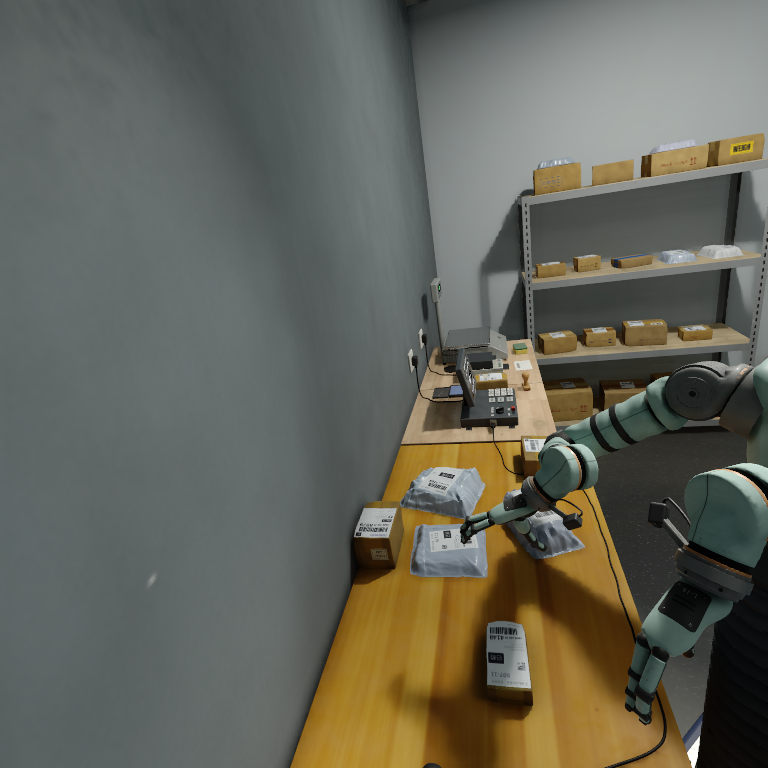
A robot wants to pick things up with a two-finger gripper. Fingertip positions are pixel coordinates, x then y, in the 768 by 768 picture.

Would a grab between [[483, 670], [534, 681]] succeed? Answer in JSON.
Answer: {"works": true}

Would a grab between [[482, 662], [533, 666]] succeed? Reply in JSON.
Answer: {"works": true}

